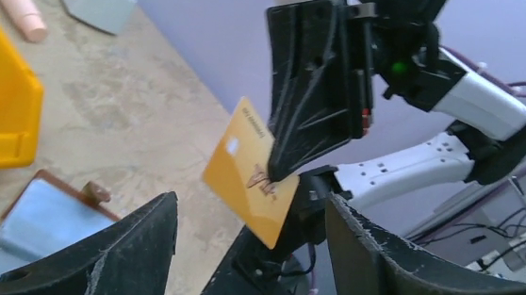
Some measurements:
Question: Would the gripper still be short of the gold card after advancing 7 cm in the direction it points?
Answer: no

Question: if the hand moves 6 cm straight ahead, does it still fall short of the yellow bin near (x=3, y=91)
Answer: yes

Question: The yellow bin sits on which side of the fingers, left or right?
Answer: The answer is left.

